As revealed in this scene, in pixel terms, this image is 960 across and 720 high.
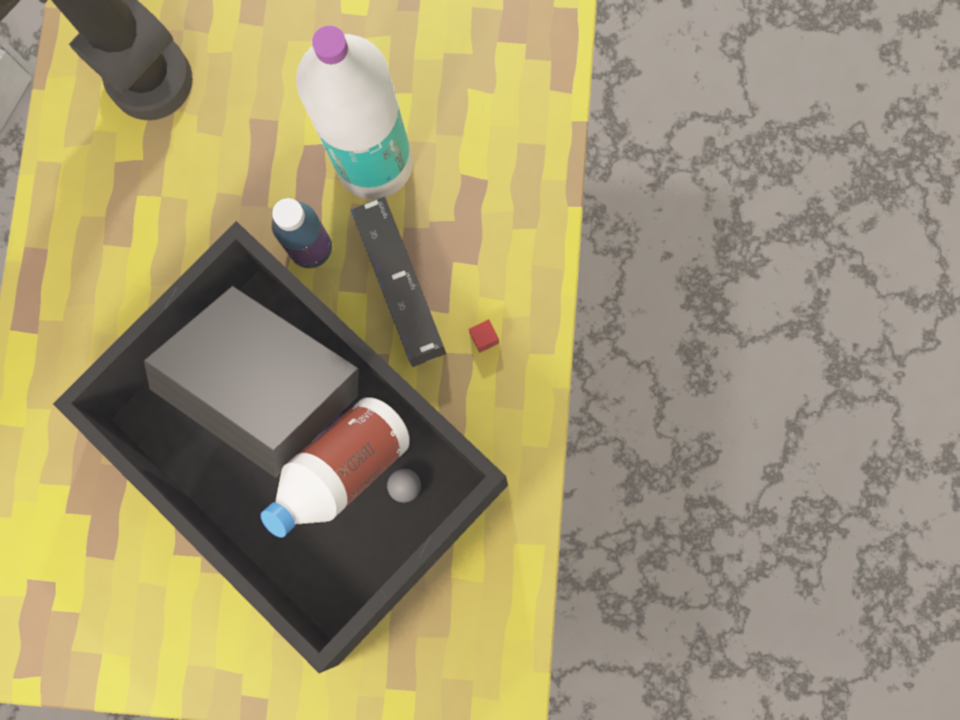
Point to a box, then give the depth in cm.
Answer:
[398, 282], 129.8 cm

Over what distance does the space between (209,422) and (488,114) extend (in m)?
0.482

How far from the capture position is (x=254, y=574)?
1234 millimetres

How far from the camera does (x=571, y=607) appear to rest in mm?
2027

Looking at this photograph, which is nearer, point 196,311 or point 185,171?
point 196,311

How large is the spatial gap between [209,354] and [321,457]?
0.154 m

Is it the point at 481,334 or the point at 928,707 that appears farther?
the point at 928,707

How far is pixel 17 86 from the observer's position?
86.55 inches

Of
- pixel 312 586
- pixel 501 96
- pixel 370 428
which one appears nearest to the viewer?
pixel 370 428

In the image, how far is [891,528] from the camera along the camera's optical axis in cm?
202.7

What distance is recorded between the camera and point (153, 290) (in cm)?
135.5

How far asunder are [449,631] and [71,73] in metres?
0.772

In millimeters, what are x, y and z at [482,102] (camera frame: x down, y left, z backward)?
(-293, -3, -1378)

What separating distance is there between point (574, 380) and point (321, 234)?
88.9 cm

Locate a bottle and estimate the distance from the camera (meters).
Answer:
(337, 466), 1.138 meters

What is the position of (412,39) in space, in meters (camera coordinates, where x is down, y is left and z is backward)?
(-0.370, 0.078, -1.396)

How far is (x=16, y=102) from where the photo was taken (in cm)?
221.8

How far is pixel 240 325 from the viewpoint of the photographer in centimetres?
120.1

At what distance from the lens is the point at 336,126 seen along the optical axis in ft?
3.765
